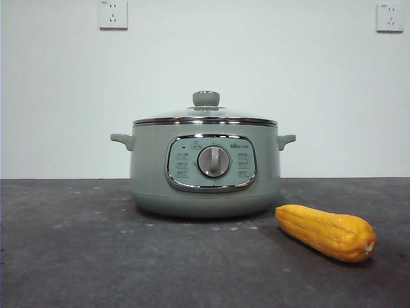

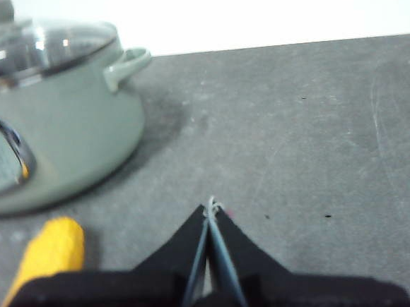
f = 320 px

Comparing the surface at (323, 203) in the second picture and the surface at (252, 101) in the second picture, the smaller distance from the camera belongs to the surface at (323, 203) in the second picture.
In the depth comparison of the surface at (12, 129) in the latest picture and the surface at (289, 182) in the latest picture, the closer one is the surface at (12, 129) in the latest picture.
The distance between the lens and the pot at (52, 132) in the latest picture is 29.2 cm.
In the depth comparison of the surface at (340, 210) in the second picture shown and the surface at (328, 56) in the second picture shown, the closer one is the surface at (340, 210) in the second picture shown.
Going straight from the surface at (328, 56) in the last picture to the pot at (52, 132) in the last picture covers 51.0 cm.
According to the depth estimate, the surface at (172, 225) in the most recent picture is 29.7 cm from the camera.
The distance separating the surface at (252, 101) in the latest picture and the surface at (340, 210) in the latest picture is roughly 25.0 cm.
